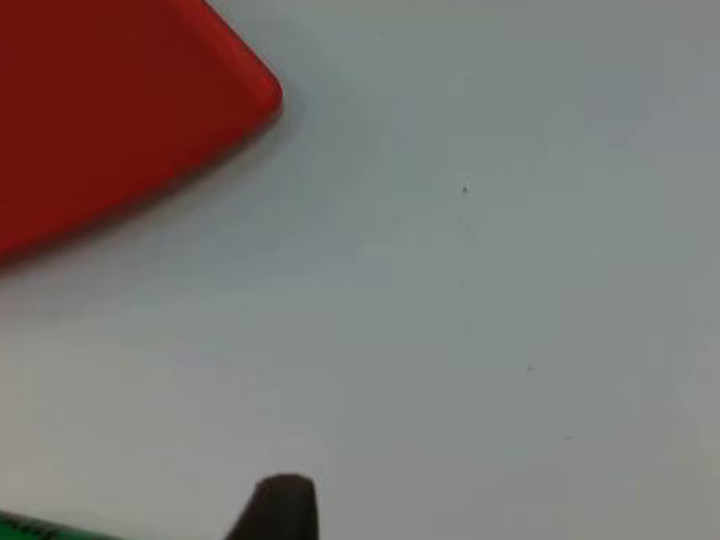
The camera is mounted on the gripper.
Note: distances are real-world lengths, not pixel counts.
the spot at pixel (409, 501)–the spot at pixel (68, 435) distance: 14.9cm.
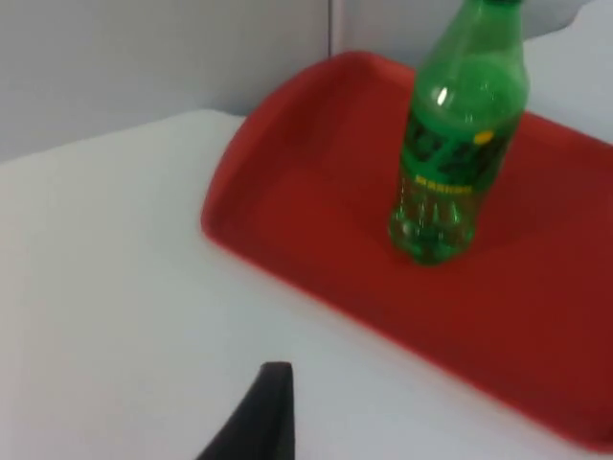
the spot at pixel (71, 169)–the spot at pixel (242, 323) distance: 21.7cm.
